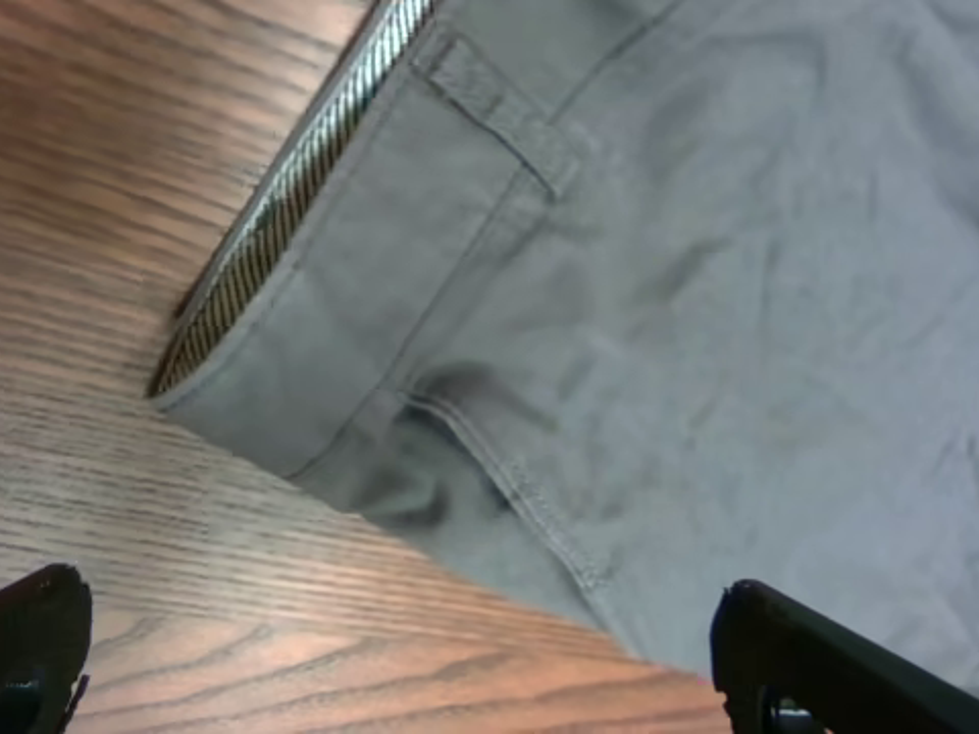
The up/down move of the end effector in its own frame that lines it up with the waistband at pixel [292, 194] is 4.2 cm up.
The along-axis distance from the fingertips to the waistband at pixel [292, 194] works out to 8.2 cm.
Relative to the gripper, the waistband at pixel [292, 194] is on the left.
